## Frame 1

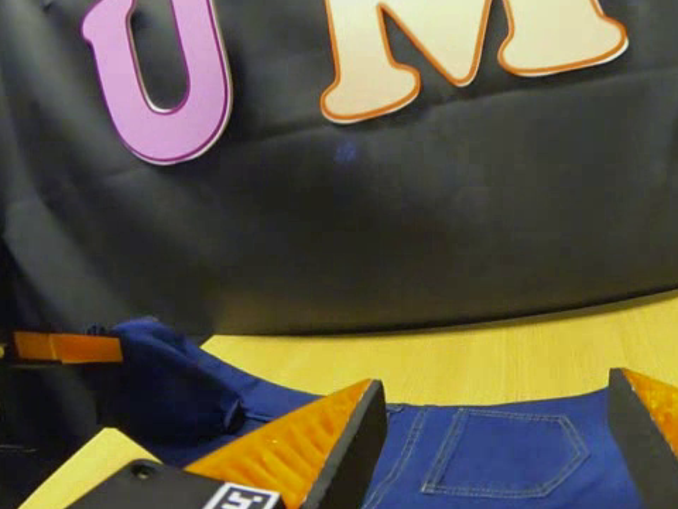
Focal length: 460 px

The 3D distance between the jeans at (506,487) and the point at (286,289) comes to 45.8 cm.
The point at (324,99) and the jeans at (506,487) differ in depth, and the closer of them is the jeans at (506,487).
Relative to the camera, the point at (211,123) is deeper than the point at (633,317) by 8.5 cm.
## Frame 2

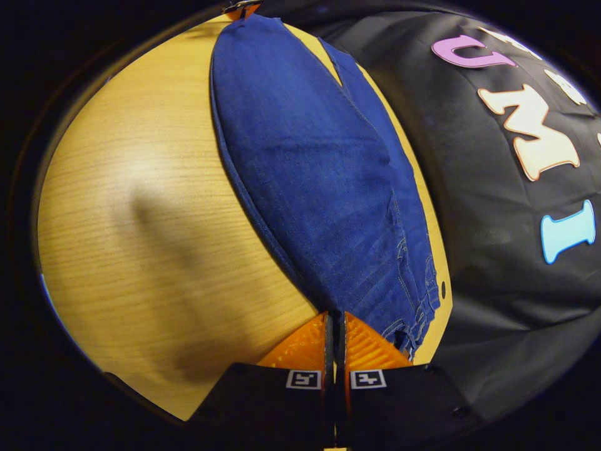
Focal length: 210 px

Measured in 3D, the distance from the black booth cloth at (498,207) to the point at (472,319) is 50.5 cm.
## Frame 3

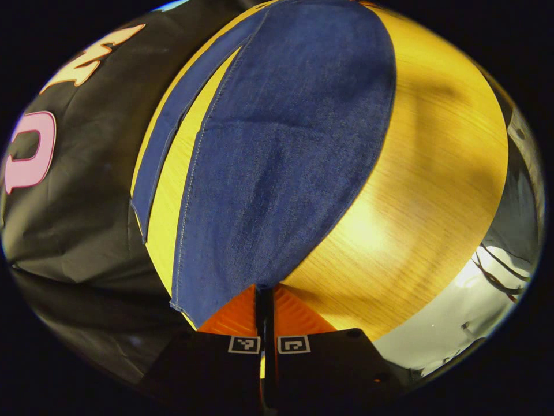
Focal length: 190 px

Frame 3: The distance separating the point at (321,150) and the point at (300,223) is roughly 6.2 cm.
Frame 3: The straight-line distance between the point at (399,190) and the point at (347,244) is 5.3 cm.
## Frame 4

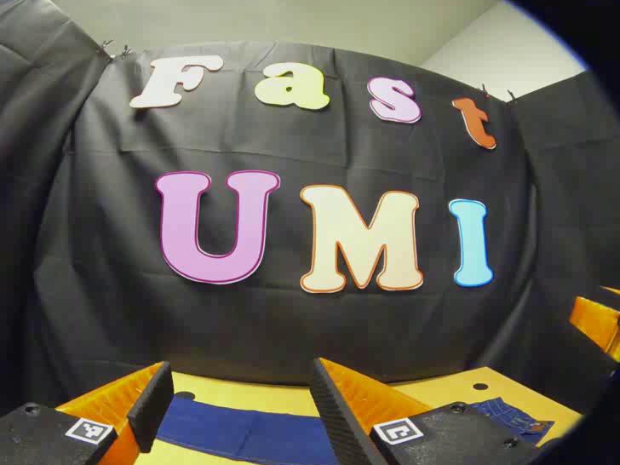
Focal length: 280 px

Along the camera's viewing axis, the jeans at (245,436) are 39.0 cm out.
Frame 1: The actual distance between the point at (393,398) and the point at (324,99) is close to 41.2 cm.
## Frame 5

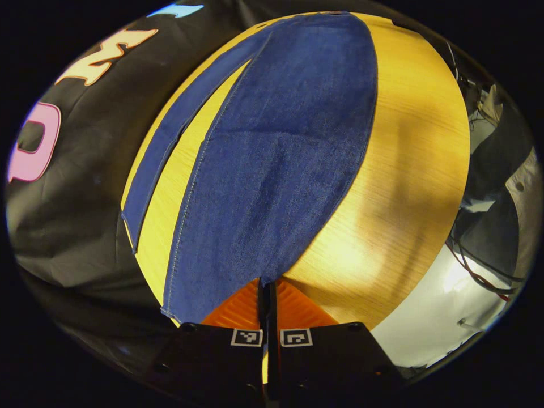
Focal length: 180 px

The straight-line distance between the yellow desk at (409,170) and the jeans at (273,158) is 12.2 cm.
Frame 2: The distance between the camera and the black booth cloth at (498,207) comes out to 35.7 cm.
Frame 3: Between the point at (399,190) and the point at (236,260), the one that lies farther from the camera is the point at (236,260).
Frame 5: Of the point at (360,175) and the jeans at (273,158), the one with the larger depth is the jeans at (273,158).
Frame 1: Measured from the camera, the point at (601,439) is 30.1 cm away.
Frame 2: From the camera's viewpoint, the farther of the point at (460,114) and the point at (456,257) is the point at (456,257).
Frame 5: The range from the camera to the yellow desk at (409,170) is 10.6 cm.
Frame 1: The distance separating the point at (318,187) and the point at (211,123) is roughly 17.6 cm.
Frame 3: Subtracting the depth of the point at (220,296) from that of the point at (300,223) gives -5.2 cm.
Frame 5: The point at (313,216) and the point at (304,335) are 9.9 cm apart.
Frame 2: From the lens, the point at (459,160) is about 41.6 cm away.
